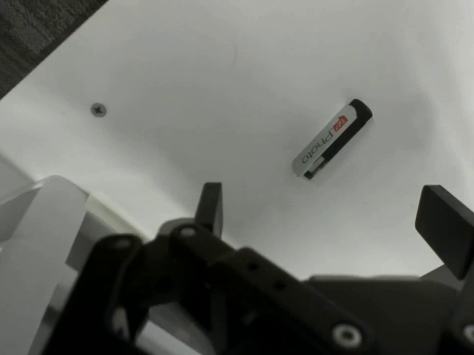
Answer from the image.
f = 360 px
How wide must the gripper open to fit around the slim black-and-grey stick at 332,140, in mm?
16mm
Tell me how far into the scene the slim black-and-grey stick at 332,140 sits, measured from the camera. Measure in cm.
21.2cm
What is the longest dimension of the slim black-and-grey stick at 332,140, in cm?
5.7cm
